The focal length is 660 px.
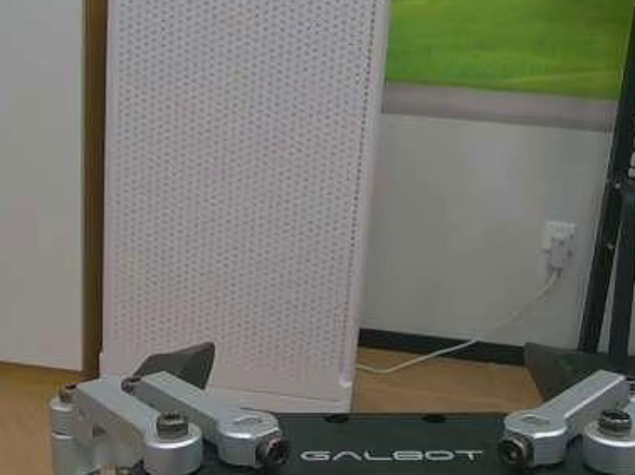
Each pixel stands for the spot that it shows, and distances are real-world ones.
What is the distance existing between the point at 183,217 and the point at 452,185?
2.572ft

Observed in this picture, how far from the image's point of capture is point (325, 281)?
1.377 m

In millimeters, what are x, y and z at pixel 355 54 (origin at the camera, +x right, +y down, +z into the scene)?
(73, -352, 1252)

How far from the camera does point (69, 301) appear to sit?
1.494 meters

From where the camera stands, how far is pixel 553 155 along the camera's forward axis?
174.8 cm

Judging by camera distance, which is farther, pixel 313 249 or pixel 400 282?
pixel 400 282

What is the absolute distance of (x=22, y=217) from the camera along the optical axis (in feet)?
4.786

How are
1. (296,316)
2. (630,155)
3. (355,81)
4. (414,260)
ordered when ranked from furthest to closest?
1. (414,260)
2. (630,155)
3. (296,316)
4. (355,81)

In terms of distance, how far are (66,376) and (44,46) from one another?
726 millimetres

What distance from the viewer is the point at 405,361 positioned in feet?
6.208

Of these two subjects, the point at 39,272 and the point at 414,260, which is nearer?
the point at 39,272

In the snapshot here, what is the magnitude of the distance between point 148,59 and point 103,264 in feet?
1.492

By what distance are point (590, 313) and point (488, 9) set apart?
0.835m

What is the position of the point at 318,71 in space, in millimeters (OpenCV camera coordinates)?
(3, -323, 1269)

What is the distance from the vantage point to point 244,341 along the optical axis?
4.710 ft

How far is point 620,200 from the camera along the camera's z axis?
1610mm

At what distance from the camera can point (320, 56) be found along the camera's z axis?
1261mm

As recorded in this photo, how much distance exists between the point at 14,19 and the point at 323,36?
643 mm

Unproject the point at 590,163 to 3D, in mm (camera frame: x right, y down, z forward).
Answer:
(733, -199, 1740)

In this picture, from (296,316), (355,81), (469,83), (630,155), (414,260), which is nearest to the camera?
(355,81)

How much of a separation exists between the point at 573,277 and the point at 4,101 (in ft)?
4.910

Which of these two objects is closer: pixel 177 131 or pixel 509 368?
pixel 177 131

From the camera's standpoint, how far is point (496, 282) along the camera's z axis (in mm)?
1865
